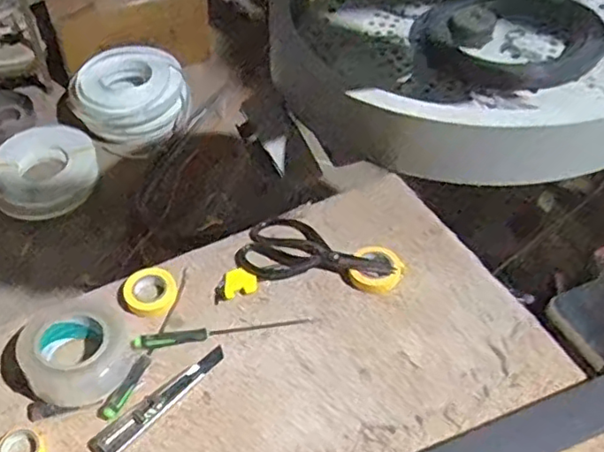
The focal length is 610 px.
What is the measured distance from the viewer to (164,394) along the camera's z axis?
2.184 ft

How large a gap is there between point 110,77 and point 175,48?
0.530m

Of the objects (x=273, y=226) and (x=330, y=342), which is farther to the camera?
(x=273, y=226)

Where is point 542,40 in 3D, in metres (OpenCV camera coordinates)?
(0.403, -0.311, 1.188)

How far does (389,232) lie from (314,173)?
27.6 centimetres

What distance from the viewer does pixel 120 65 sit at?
2263 millimetres

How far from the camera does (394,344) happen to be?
2.422ft

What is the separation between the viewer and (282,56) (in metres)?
1.061

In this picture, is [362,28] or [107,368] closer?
[107,368]

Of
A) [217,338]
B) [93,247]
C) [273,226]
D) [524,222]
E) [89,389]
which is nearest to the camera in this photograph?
[89,389]

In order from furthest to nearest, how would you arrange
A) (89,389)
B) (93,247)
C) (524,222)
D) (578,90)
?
(93,247) > (524,222) > (578,90) > (89,389)

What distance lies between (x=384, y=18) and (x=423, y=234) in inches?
20.76

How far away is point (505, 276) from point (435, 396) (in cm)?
107.4

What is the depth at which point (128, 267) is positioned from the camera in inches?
72.63

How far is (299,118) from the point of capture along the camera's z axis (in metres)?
1.062

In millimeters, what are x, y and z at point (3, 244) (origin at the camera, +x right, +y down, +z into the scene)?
(-1219, 71, 2354)

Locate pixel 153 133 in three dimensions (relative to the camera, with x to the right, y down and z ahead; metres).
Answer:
(-0.582, -0.351, 2.371)

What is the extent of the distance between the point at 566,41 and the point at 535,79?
131 mm

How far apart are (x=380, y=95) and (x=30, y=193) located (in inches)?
61.52

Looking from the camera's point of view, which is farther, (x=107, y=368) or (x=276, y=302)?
(x=276, y=302)

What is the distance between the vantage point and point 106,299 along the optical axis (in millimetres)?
737

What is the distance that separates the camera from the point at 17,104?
2.382 m

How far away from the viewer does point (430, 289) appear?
0.790 metres
